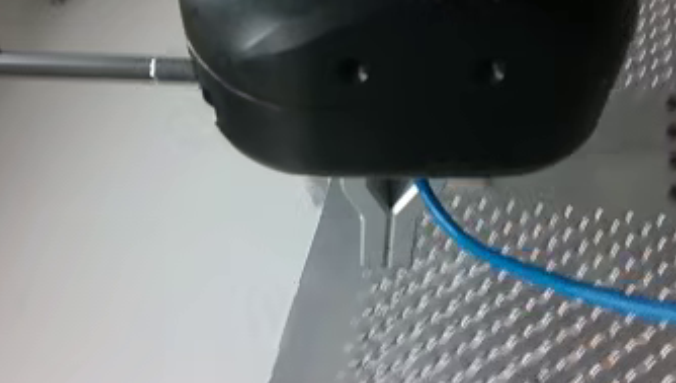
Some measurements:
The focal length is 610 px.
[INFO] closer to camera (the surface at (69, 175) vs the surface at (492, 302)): surface at (492, 302)
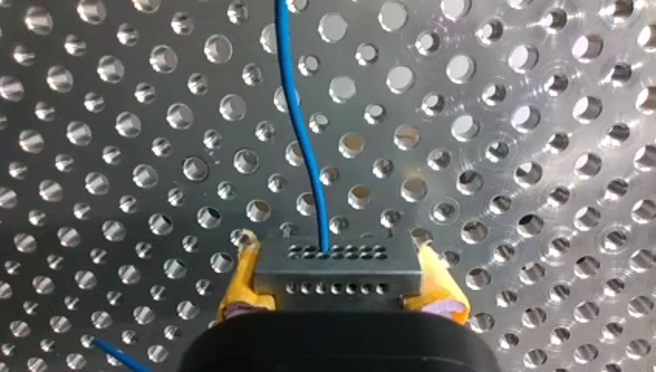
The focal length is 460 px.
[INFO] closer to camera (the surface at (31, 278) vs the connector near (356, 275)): connector near (356, 275)
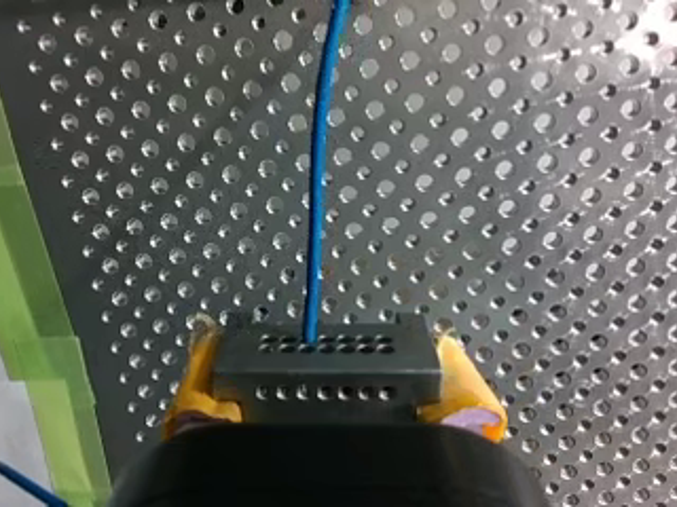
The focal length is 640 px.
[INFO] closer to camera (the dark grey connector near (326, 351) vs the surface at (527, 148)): dark grey connector near (326, 351)
